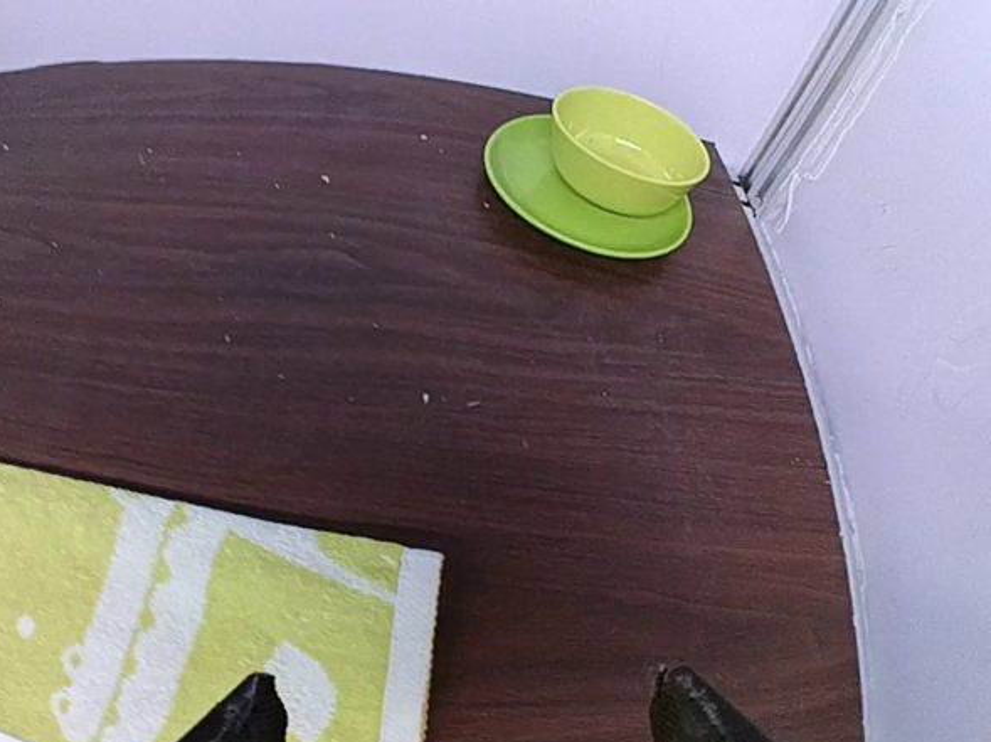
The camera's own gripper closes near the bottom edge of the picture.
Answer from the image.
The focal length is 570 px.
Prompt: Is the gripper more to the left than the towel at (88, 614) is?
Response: No

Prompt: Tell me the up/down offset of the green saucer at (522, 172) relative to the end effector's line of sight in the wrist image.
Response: Up: 3.2 in

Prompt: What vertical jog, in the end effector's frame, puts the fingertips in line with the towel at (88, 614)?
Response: Down: 2.9 in

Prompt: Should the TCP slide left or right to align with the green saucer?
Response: Right

